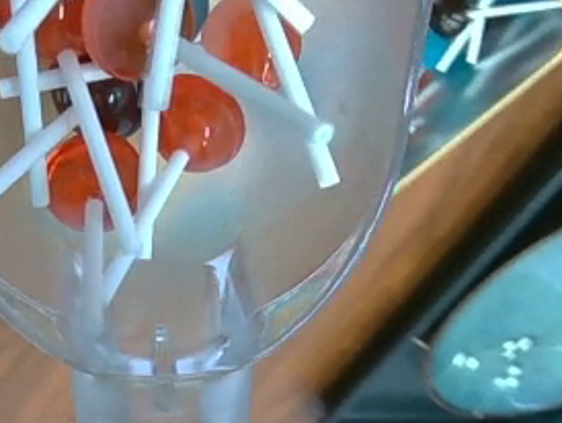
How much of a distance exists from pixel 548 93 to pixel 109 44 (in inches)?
12.06

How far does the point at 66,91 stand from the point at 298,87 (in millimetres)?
26

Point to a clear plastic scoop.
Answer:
[154, 181]

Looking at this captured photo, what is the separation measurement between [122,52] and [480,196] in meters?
0.332

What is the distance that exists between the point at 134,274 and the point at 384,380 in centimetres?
42.9

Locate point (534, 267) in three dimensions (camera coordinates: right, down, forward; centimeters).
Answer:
(13.1, 3.1, 44.1)

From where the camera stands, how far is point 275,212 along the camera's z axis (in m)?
0.101

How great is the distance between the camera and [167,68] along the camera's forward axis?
8.8 centimetres

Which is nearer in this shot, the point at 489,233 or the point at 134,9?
the point at 134,9

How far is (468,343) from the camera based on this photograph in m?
0.473

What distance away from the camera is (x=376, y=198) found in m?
0.104

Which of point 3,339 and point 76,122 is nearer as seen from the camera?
point 76,122

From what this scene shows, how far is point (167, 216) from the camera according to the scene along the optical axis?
0.096 metres

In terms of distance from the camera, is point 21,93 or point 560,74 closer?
point 21,93

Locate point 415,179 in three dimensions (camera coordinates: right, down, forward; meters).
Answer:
(0.059, -0.013, 0.380)

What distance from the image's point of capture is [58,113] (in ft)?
0.295

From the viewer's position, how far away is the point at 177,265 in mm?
99

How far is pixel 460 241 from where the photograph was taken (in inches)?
16.58
